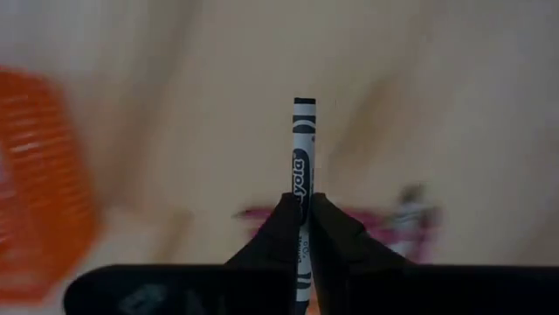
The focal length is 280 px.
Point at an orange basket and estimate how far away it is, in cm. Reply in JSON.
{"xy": [49, 224], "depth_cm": 17.4}
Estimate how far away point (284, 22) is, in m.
0.16
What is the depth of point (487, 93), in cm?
15.2
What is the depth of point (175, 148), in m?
0.19
